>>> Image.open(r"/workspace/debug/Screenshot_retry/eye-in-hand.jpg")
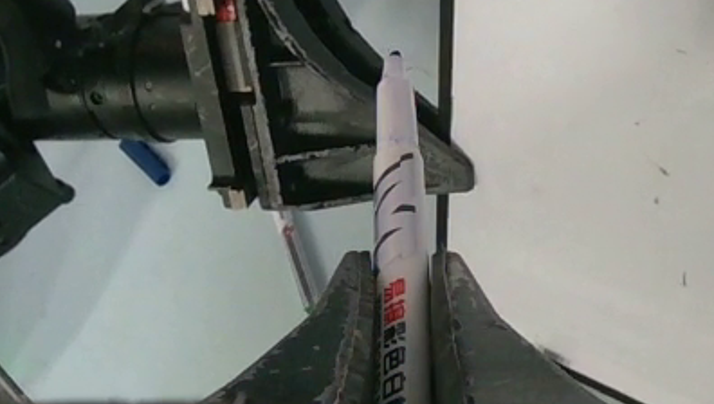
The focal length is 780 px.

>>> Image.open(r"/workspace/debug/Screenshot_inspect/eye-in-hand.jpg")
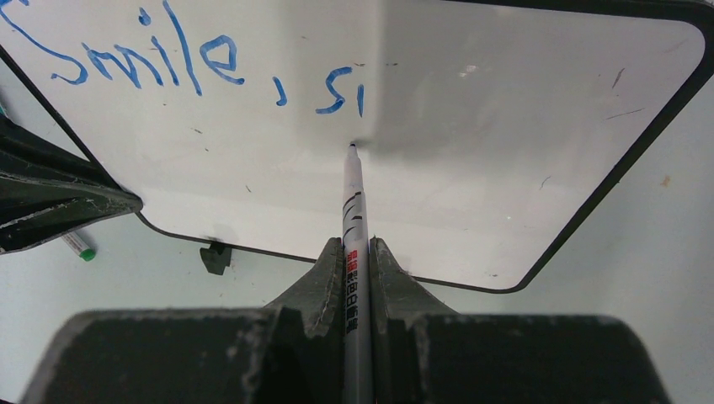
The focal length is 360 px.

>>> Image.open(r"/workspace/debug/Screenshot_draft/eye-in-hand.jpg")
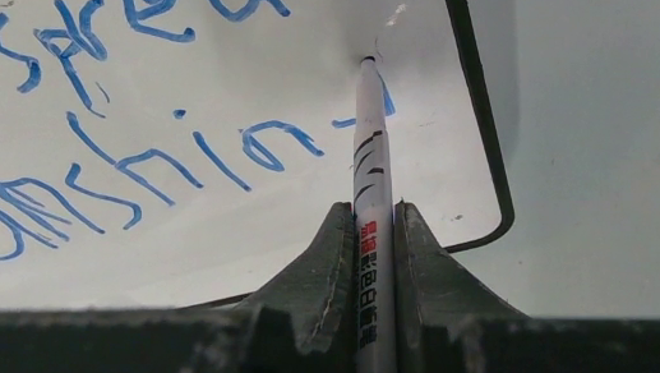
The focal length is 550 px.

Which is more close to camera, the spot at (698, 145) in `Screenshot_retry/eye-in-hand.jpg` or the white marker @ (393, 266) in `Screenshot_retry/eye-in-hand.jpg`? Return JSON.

{"answer": "white marker @ (393, 266) in `Screenshot_retry/eye-in-hand.jpg`"}

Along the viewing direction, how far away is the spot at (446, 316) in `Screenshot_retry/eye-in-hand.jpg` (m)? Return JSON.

{"answer_m": 0.104}

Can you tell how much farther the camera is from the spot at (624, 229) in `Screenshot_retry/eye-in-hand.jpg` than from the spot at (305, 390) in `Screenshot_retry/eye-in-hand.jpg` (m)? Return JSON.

{"answer_m": 0.211}

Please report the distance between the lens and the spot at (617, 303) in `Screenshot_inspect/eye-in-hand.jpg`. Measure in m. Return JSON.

{"answer_m": 0.279}

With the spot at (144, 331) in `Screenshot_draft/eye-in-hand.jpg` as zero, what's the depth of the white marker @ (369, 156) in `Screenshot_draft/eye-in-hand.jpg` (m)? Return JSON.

{"answer_m": 0.109}

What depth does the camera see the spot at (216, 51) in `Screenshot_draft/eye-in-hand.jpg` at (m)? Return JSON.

{"answer_m": 0.165}

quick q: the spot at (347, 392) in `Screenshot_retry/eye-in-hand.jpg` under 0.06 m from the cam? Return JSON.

{"answer": false}

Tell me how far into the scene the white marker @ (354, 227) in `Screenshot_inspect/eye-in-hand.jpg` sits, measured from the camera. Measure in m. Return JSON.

{"answer_m": 0.130}

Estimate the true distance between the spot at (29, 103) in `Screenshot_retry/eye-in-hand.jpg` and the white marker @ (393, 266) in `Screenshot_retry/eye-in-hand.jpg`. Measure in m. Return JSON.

{"answer_m": 0.226}

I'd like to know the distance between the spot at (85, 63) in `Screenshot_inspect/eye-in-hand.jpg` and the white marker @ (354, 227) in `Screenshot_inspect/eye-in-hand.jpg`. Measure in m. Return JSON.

{"answer_m": 0.153}

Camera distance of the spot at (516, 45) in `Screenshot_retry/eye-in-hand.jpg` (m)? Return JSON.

{"answer_m": 0.274}

